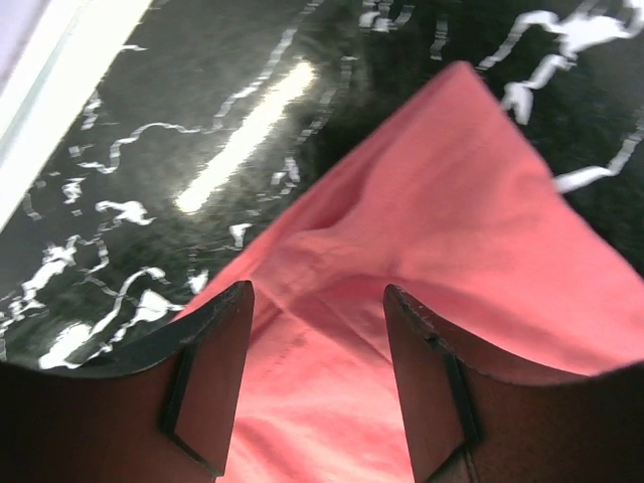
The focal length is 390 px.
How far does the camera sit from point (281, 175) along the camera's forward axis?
15.2 cm

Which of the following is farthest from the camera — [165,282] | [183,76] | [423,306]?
[165,282]

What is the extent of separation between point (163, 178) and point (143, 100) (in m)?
0.030

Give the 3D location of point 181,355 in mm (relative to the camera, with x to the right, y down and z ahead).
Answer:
(-29, 23, 81)

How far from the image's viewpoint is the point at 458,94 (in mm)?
128

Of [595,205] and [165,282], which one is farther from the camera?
[165,282]

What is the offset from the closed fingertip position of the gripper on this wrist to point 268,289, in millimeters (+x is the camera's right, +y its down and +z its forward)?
(-21, -1, 11)

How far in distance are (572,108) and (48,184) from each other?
205 millimetres

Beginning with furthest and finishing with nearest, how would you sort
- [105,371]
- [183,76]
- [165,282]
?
[165,282] > [183,76] > [105,371]

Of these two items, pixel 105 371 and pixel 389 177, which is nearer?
pixel 105 371

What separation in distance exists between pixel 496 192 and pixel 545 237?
0.027m

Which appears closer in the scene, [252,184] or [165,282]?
[252,184]

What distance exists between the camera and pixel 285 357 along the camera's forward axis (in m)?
0.173

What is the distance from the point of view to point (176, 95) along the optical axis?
144 millimetres

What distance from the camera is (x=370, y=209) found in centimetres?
14.2

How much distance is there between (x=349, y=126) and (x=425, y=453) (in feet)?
0.348

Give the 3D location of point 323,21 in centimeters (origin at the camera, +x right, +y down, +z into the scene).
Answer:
(0.0, -7.4, 12.9)

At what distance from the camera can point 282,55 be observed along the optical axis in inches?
5.30

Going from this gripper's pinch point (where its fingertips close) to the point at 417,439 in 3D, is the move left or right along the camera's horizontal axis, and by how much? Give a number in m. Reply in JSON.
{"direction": "right", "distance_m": 0.027}

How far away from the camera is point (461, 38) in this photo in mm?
126

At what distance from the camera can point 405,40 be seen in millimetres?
128

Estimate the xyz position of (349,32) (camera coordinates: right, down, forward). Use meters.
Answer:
(0.009, -0.070, 0.129)

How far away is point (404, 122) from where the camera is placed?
13.5cm

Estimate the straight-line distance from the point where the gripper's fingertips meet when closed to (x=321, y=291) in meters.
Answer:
0.012

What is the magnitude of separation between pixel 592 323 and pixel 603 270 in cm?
2.3

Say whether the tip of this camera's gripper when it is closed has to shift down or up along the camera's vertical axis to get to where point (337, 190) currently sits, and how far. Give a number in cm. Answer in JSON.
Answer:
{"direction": "up", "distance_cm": 4.0}

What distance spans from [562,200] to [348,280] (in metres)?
0.085
